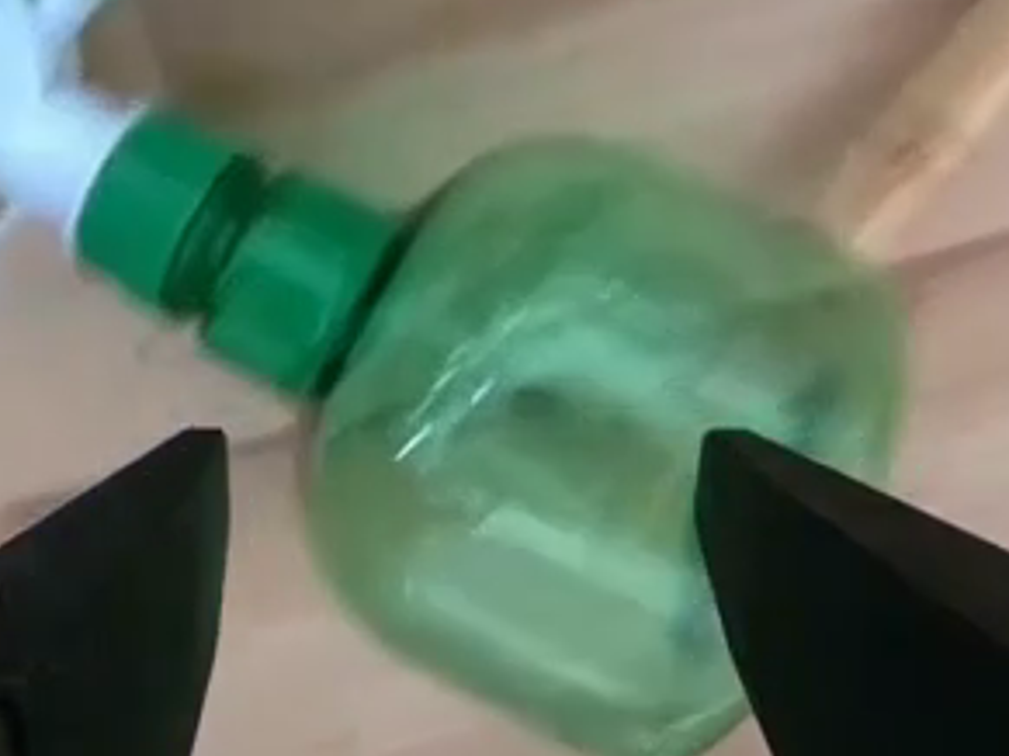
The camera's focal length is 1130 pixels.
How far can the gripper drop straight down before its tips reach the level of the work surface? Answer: 106 mm
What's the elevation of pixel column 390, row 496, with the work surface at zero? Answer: 68 mm
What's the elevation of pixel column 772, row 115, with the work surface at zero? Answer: 0 mm
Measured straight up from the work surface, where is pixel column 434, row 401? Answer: 65 mm
